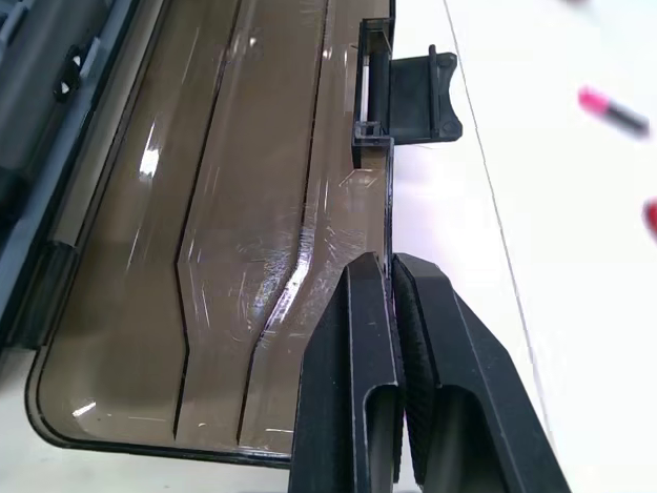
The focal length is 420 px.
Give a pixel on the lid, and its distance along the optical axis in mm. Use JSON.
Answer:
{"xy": [205, 257], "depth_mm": 124}

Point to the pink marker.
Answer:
(615, 111)

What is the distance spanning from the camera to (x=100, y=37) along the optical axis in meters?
0.15

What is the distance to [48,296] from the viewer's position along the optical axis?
11.2 cm

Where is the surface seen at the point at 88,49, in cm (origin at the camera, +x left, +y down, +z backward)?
(8.5, -7.0, -14.5)

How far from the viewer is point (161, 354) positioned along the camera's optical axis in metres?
0.11

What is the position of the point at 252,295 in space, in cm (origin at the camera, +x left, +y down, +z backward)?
(2.2, 1.4, -11.9)

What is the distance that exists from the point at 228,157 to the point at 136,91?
0.05 m

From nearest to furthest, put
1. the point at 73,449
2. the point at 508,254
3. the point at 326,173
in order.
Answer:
the point at 73,449
the point at 326,173
the point at 508,254

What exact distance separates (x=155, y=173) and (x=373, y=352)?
0.345ft

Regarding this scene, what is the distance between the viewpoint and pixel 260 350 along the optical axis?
11.1 centimetres

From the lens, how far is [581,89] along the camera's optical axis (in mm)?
371

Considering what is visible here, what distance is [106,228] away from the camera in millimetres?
127

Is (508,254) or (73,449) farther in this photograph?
(508,254)

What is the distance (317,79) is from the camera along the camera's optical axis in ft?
0.51

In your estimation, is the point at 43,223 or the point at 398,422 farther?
the point at 43,223

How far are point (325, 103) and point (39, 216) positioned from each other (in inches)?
3.94

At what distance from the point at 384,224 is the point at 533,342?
0.503 ft

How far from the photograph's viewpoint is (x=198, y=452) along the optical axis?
0.326 ft
